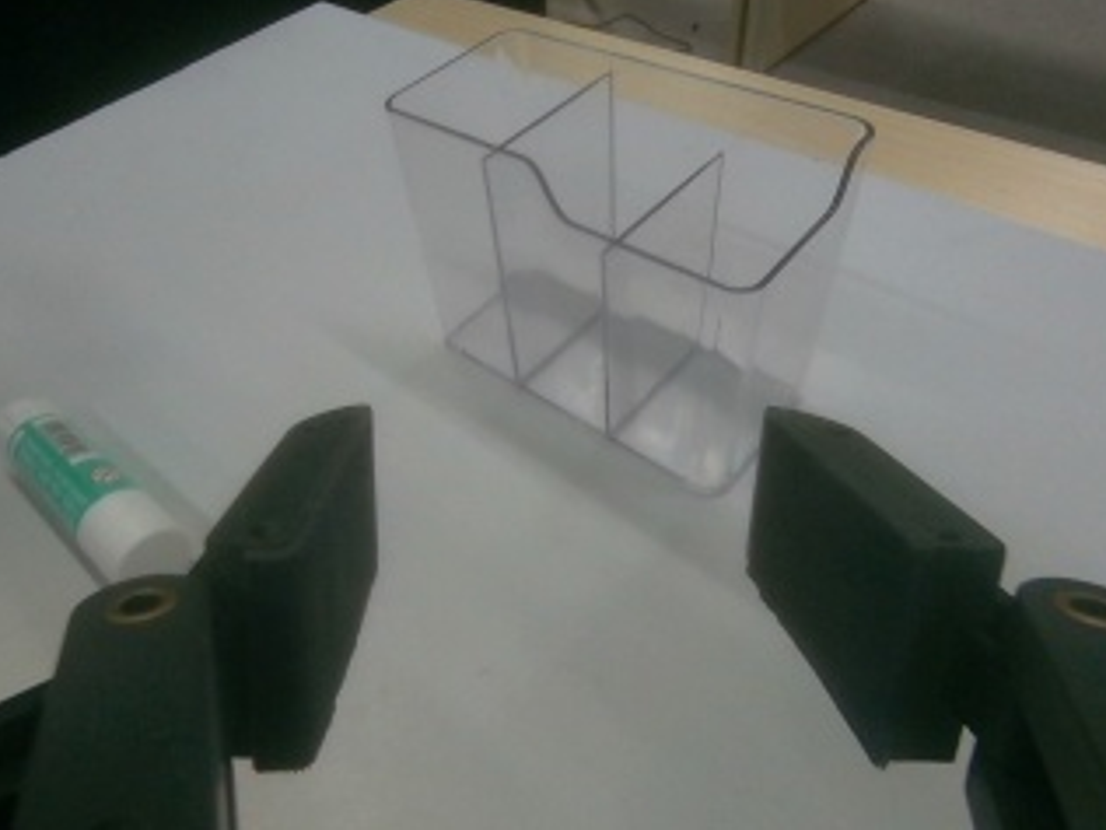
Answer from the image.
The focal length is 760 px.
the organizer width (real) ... 5.2 inches
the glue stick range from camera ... 9.0 inches
